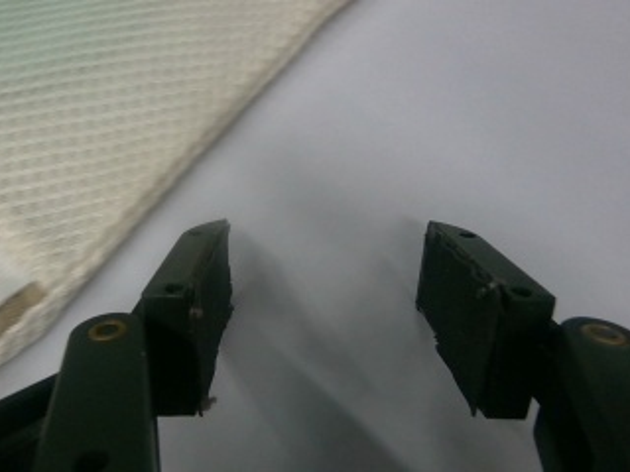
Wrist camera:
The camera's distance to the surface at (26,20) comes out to 13.6 cm.
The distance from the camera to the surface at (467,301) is 8.0 cm.
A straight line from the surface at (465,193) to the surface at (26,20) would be 15.3 cm long.
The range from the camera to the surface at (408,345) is 11.0 cm.
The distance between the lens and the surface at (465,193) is 12.9 cm.
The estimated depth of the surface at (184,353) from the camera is 6.8 cm.
